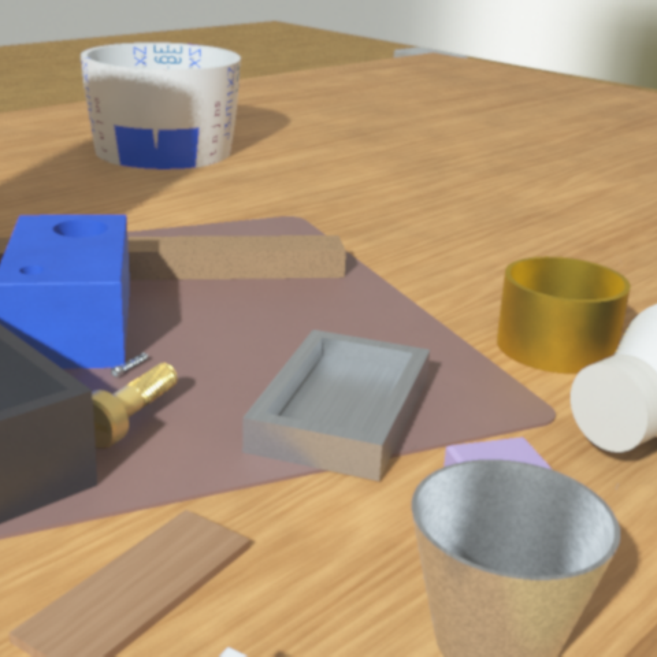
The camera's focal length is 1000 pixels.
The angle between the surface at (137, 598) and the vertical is 90 deg.
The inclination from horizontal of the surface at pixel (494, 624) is 76 deg.
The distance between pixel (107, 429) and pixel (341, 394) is 8.8 centimetres.
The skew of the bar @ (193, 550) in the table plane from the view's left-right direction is 57 deg.
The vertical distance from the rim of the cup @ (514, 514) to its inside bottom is 3.3 centimetres.
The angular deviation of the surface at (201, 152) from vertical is 8 deg.
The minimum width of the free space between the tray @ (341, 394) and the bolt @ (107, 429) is 3.6 centimetres.
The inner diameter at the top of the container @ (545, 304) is 4.7 centimetres.
